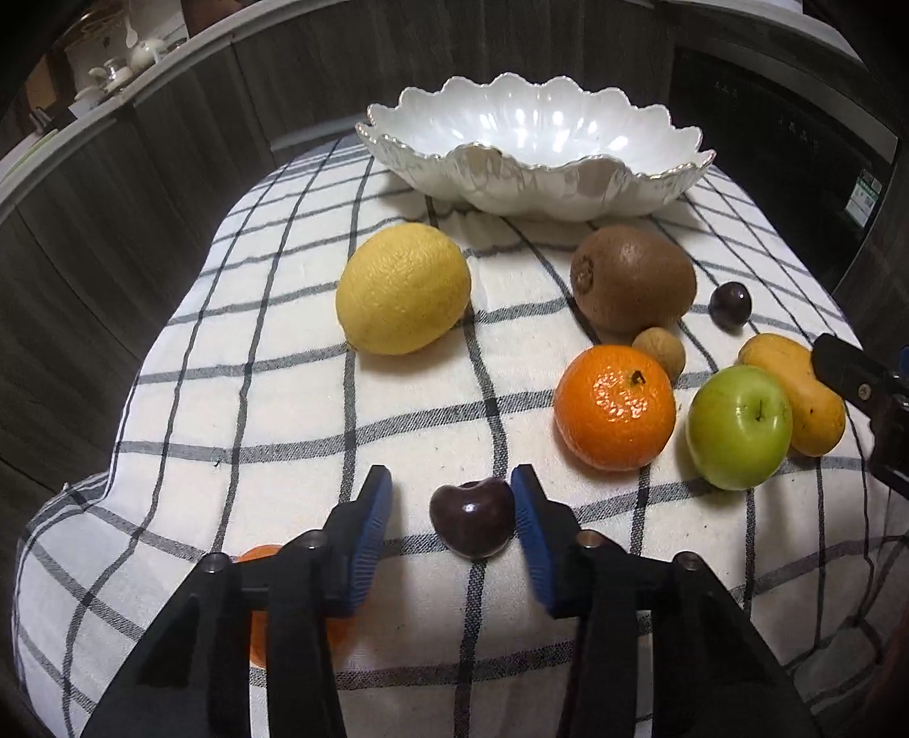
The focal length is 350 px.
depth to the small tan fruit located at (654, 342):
13 cm.
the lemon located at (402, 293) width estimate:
6 cm.
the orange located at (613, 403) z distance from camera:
11 cm.
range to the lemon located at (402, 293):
13 cm.
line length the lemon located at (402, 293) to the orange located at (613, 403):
9 cm.
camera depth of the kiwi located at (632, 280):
13 cm.
